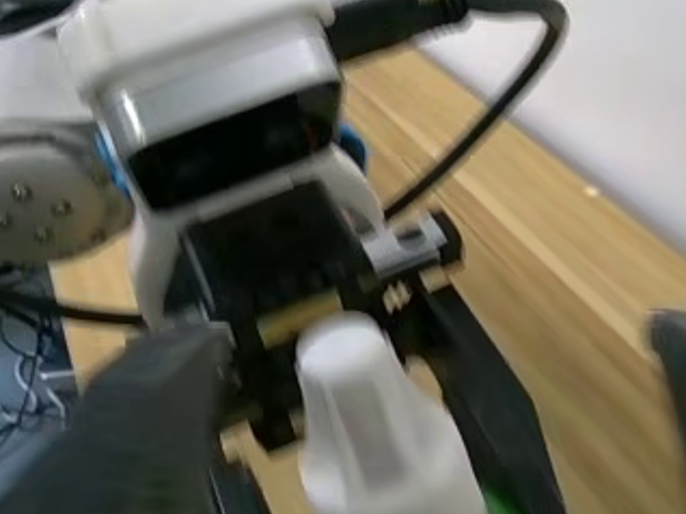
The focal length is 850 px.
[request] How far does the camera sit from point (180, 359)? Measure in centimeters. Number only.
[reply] 9.7
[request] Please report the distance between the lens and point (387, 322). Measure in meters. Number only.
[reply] 0.193
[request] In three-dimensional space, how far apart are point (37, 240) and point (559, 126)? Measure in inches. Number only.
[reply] 12.1
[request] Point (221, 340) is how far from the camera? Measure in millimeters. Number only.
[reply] 112
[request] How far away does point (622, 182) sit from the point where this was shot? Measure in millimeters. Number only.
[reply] 431
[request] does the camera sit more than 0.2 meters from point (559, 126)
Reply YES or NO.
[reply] YES
